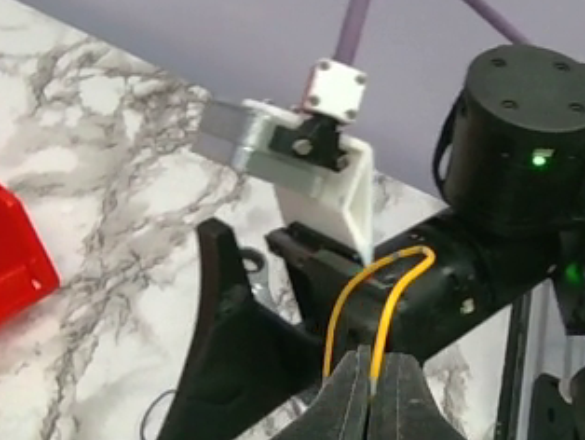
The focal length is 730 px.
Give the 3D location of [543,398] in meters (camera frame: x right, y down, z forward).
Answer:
(0.221, 0.157, 0.611)

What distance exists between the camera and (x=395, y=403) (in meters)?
0.107

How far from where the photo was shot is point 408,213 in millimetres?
736

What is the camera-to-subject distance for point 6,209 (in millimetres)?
507

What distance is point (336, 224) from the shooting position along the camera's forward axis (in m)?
0.288

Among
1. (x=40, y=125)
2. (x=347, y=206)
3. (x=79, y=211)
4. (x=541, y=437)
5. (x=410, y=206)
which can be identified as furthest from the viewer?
(x=410, y=206)

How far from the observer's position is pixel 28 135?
660mm

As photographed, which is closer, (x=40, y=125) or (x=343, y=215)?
(x=343, y=215)

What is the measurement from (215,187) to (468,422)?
30.5 centimetres

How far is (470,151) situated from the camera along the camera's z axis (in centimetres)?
28.6

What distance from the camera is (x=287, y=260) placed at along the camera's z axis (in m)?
0.319

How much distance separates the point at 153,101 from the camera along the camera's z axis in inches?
28.86

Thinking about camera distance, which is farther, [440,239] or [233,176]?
[233,176]

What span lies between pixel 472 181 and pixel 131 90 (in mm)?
507

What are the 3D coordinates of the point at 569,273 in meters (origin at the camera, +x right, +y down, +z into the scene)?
(0.131, 0.025, 0.330)

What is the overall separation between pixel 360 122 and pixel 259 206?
0.155m

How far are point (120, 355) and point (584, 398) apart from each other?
333 mm

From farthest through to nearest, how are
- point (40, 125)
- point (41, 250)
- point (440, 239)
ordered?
point (40, 125) > point (41, 250) > point (440, 239)

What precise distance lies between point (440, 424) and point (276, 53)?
2.225 ft

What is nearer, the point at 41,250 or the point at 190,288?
the point at 41,250

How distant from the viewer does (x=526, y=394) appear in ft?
2.013

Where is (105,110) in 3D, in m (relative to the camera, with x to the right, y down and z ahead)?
(-0.166, -0.097, 0.706)

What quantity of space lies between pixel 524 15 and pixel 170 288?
38.6cm
